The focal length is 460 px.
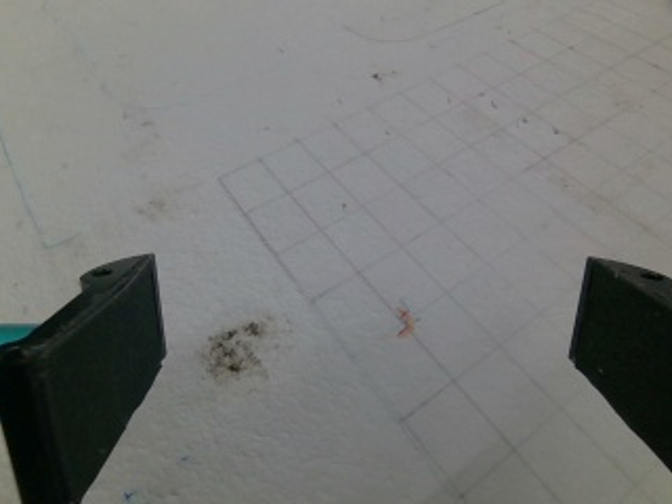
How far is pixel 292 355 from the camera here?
5.56 inches

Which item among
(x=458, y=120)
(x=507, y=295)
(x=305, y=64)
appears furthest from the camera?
(x=305, y=64)

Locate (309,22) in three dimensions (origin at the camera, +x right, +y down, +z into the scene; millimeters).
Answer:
(-15, -134, 262)

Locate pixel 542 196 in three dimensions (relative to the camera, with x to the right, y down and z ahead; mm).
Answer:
(81, -22, 180)

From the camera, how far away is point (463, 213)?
0.577 feet

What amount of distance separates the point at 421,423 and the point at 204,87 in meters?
0.186

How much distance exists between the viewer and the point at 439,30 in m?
0.256

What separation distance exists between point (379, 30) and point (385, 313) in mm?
181

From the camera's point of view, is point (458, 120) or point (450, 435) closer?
point (450, 435)

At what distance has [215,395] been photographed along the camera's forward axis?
0.134 m

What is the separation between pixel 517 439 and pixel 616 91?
17.8cm

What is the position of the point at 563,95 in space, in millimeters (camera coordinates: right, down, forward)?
(107, -74, 217)

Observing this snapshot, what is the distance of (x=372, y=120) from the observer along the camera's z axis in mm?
209

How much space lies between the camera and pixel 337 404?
0.133m

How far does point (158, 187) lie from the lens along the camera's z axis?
185mm

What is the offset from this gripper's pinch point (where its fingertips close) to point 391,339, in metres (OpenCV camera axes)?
(0.011, 0.021, 0.032)

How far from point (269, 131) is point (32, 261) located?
4.29 inches

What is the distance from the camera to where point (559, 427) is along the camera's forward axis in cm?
12.9

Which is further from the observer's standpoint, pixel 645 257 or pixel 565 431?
pixel 645 257

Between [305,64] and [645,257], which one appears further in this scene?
[305,64]

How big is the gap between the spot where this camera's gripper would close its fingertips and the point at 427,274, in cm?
5.3

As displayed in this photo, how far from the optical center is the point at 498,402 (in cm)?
13.3

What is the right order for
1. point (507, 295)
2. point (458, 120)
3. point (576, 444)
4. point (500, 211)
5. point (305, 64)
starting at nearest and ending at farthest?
point (576, 444) < point (507, 295) < point (500, 211) < point (458, 120) < point (305, 64)

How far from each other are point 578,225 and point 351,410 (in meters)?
0.109

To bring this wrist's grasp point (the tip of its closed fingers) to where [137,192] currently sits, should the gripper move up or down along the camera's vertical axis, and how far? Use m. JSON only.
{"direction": "up", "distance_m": 0.031}

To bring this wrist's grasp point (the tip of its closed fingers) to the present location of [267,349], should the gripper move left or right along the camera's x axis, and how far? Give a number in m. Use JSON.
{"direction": "left", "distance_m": 0.028}

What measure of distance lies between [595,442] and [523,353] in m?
0.029
